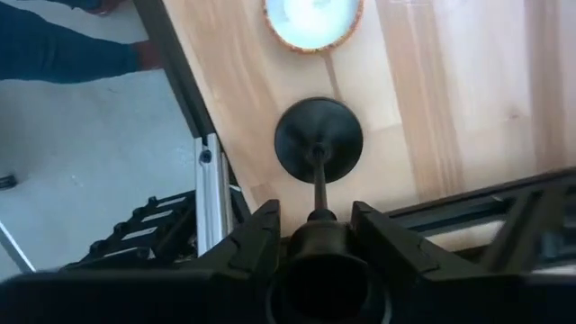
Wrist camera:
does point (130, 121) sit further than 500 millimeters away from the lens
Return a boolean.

true

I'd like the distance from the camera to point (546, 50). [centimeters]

19.4 centimeters, roughly.

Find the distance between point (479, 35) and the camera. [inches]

Estimated at 7.7 inches.

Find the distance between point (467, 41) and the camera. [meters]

Roughly 0.197 meters from the viewpoint.

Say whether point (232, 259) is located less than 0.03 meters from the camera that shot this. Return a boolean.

false

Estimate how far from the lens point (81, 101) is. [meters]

Its depth is about 1.075 meters.

